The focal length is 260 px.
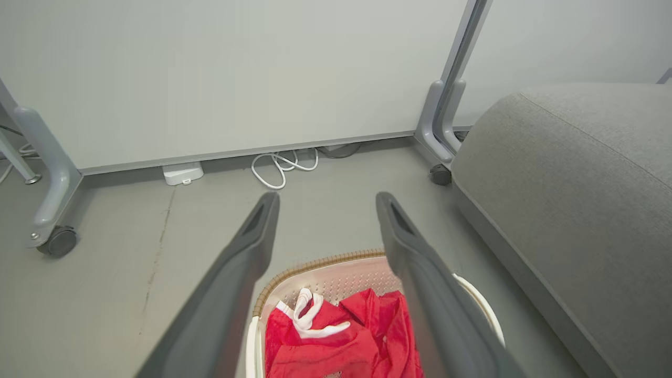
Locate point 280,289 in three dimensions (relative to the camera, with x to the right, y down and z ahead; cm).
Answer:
(-7.7, 14.9, 35.2)

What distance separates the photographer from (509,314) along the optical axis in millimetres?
483

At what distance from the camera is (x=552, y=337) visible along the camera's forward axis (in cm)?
45.3

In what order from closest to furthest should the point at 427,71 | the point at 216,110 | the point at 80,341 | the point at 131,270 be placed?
the point at 80,341
the point at 131,270
the point at 216,110
the point at 427,71

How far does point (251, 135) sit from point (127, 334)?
0.466 m

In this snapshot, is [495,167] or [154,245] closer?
[495,167]

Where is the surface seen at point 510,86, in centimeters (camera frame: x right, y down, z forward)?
(55.7, -30.6, 79.8)

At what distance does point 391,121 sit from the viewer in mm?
760

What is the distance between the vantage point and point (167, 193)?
63.6 cm

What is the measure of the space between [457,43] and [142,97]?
0.751 m

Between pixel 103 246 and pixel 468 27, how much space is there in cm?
98.7

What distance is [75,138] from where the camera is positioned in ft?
1.716

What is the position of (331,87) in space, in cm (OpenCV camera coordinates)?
(-1.2, -23.3, 62.7)

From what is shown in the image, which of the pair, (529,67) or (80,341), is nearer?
(80,341)

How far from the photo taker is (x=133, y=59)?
465 millimetres

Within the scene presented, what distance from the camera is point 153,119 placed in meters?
0.551

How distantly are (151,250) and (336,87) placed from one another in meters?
0.551

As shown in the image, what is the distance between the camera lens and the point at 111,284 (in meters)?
0.464

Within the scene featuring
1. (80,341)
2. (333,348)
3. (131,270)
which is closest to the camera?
(333,348)

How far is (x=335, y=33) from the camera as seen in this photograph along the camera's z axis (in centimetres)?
54.5

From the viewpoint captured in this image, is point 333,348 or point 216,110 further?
point 216,110

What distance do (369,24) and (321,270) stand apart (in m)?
0.517

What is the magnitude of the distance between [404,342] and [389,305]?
0.206ft
